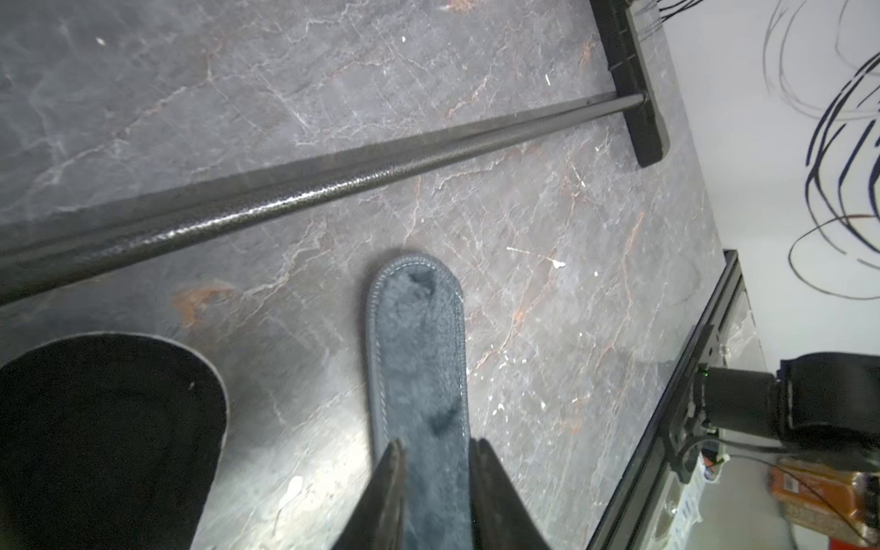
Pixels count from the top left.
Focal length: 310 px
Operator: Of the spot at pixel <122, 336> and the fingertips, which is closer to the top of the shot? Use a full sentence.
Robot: The spot at pixel <122, 336> is closer to the top edge than the fingertips.
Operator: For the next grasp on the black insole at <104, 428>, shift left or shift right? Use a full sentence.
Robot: The black insole at <104, 428> lies to the gripper's left.
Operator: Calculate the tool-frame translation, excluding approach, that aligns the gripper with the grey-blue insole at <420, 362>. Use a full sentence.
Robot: To line the gripper up with the grey-blue insole at <420, 362> in its own frame, it should move 0.4 inches left and 1.0 inches down.
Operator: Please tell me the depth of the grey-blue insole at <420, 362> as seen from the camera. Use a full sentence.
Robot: From the viewpoint of this photo, the grey-blue insole at <420, 362> is 6.6 inches away.
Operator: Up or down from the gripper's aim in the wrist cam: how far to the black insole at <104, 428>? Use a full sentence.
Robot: The up/down offset of the black insole at <104, 428> from the tool axis, in the gripper's frame, is 0.1 inches up.
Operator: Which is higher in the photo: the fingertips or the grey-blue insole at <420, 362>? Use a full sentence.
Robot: The grey-blue insole at <420, 362> is higher in the photo.
